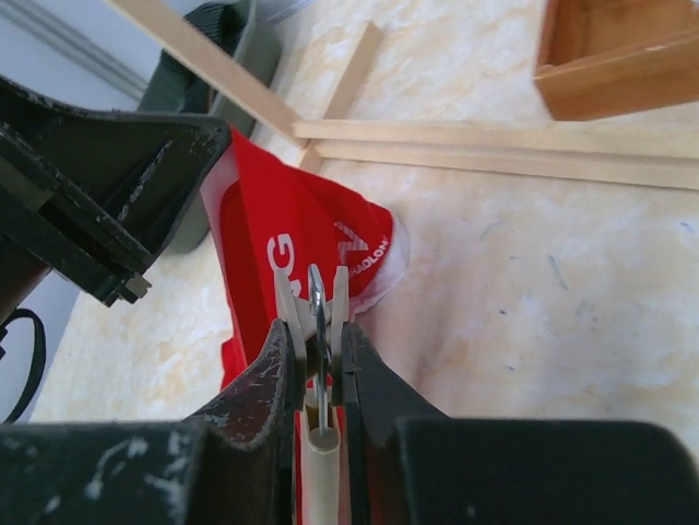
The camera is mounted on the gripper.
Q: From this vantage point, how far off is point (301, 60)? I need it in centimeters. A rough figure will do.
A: I'd say 56 cm.
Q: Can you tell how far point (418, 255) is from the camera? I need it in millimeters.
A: Roughly 345 mm.
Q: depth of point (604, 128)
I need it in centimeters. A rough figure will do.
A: Point (604, 128) sits about 24 cm away.
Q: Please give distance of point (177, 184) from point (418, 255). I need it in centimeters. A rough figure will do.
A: About 19 cm.
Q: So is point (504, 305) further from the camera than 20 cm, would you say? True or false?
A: true
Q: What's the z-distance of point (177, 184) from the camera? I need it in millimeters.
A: Roughly 210 mm.
